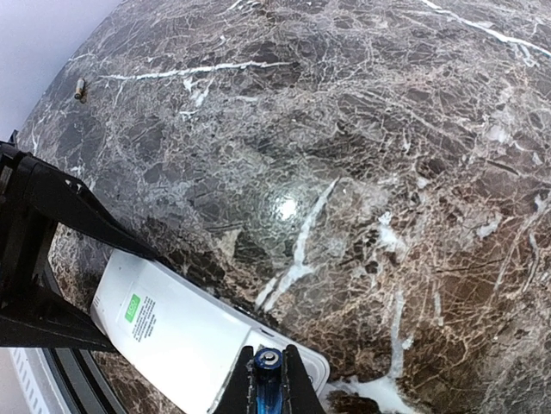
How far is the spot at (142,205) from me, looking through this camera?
It's about 18.8 centimeters away.

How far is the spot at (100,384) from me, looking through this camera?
It's about 15.1 centimeters away.

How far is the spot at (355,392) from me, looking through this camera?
It's about 10.2 centimeters away.

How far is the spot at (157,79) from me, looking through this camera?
It's about 24.5 centimeters away.

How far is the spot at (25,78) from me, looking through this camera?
It's about 41.9 centimeters away.

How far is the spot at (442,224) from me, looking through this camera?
It's about 11.3 centimeters away.

